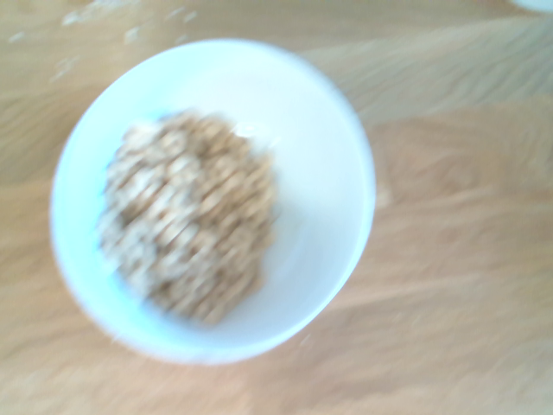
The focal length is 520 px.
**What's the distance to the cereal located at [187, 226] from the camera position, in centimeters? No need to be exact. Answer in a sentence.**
Along the camera's viewing axis, the cereal located at [187, 226] is 27 cm out.

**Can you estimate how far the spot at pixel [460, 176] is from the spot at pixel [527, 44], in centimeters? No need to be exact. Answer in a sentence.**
The estimated distance from the spot at pixel [460, 176] to the spot at pixel [527, 44] is 9 cm.

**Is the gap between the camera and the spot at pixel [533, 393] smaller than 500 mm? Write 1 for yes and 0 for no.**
1

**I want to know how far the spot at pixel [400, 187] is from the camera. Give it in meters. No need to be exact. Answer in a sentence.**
Measured from the camera, the spot at pixel [400, 187] is 0.30 m away.

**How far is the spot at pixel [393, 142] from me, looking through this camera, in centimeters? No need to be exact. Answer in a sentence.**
Looking through the camera, the spot at pixel [393, 142] is about 31 cm away.

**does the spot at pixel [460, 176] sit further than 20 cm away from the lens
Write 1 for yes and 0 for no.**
1

